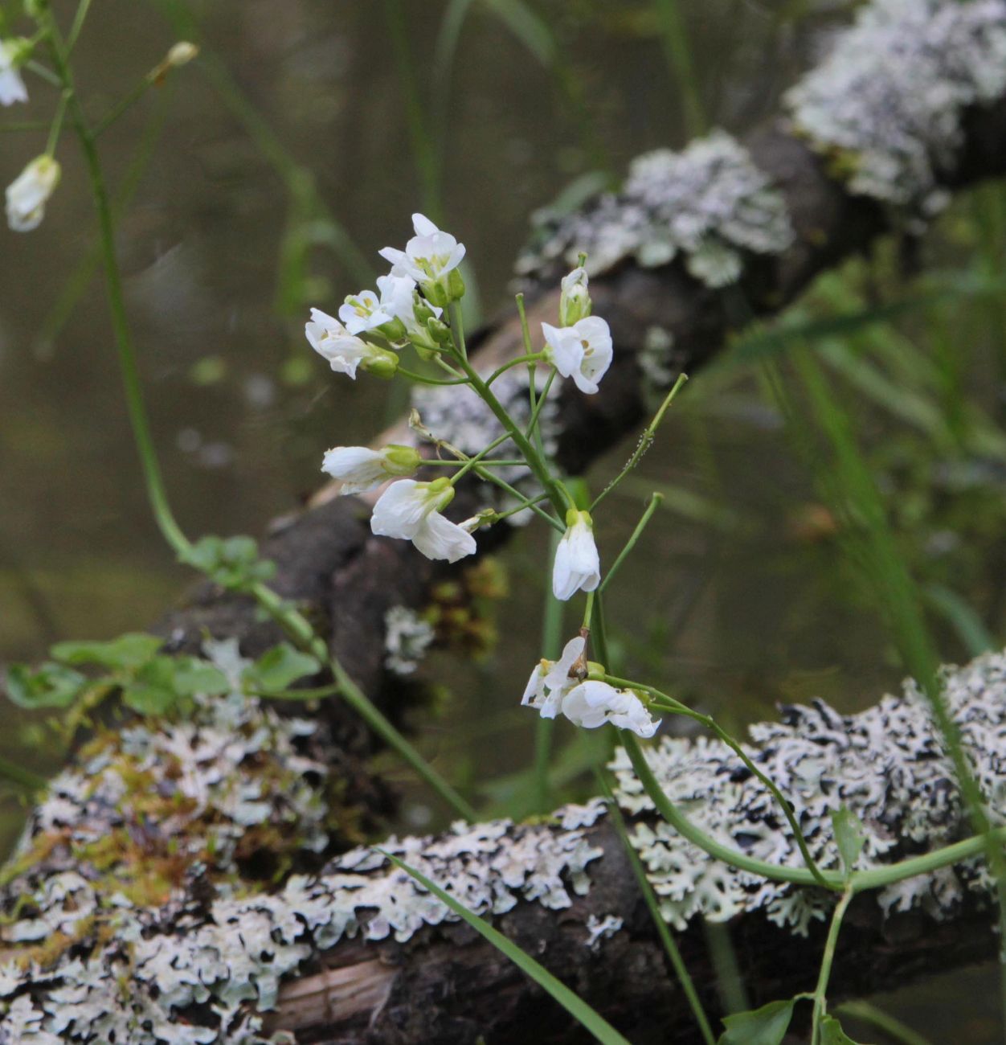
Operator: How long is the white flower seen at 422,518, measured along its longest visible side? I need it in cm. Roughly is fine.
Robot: About 2 cm.
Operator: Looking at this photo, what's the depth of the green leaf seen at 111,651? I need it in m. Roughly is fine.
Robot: About 0.39 m.
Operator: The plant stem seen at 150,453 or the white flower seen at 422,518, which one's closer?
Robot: The white flower.
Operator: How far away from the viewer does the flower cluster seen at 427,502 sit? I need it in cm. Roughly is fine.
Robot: About 29 cm.
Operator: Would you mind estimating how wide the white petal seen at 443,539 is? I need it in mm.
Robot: About 7 mm.
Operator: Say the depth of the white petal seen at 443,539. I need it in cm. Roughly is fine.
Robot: About 29 cm.
